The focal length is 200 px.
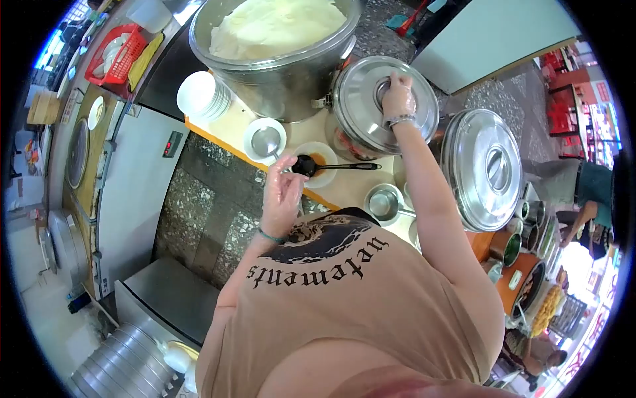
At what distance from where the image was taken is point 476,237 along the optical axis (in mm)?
754

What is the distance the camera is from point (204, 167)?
1380mm

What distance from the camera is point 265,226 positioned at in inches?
13.30

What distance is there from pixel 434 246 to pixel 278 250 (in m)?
0.240

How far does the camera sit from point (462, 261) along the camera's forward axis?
221 millimetres

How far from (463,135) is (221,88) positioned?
797 mm

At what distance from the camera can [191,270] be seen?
1.408 m

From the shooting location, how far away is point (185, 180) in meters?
1.381

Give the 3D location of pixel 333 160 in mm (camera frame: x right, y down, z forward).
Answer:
(61, -157, 753)

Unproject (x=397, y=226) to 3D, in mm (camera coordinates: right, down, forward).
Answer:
(332, 100, 798)

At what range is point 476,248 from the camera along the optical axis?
2.522ft

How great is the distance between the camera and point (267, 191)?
333 millimetres

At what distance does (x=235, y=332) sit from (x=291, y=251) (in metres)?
0.139

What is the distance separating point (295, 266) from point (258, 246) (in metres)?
0.113

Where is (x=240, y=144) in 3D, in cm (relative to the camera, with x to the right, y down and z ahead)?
(-31.3, -23.5, 75.9)

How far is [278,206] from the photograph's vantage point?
323mm
